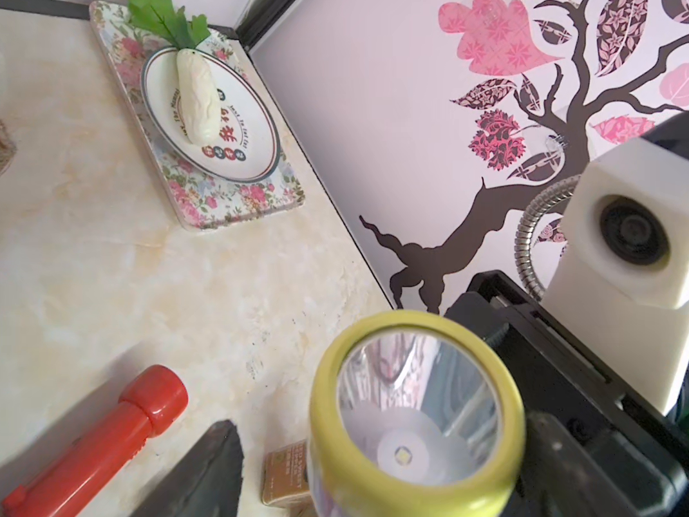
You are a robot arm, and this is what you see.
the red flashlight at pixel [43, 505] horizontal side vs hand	left
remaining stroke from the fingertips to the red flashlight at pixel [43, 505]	3.8 in
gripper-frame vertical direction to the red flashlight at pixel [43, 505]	down
